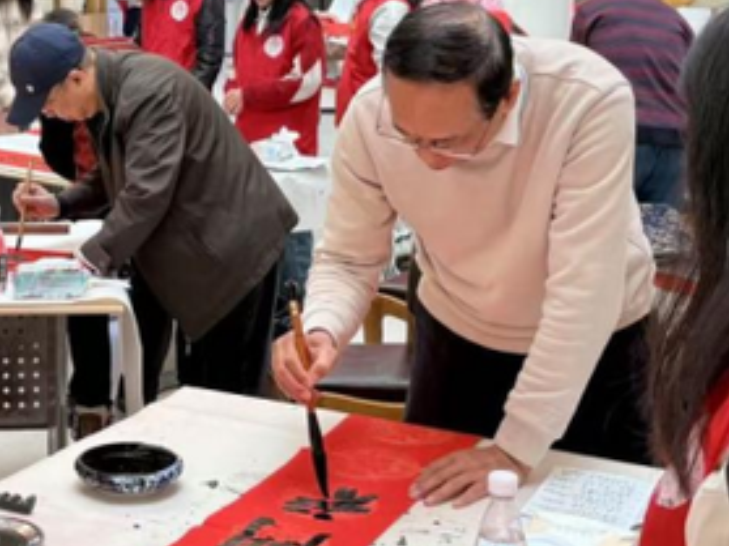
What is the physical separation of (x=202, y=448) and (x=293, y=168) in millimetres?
3362

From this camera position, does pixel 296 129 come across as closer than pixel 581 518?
No

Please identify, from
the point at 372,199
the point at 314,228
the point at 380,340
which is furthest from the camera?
the point at 314,228

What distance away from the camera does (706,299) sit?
49.3 inches

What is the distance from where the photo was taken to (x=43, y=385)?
4010 mm

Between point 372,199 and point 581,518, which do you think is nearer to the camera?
point 581,518

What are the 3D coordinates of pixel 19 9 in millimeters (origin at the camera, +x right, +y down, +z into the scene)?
(-1542, -1190, 6759)

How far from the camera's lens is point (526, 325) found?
2.62m

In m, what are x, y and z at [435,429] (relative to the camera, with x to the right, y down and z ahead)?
(0.12, 0.26, 2.62)

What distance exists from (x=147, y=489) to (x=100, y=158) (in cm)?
180

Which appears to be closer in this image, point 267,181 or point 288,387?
point 288,387

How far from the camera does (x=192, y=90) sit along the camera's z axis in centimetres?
371

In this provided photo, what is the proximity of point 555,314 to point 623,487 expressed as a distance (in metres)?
0.28

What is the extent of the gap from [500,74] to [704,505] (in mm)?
1241

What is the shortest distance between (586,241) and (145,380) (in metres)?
2.05

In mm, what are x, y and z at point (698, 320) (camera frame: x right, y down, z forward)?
(256, 37, 1246)

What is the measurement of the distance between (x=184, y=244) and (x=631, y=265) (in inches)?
57.0

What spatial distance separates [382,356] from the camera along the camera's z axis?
3786 millimetres

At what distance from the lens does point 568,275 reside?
242 cm

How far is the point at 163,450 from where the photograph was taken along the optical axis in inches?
91.8

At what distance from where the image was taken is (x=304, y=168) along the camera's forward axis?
5775mm

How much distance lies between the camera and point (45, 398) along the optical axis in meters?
4.01

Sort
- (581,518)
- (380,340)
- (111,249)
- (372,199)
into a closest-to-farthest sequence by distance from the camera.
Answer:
(581,518) < (372,199) < (111,249) < (380,340)
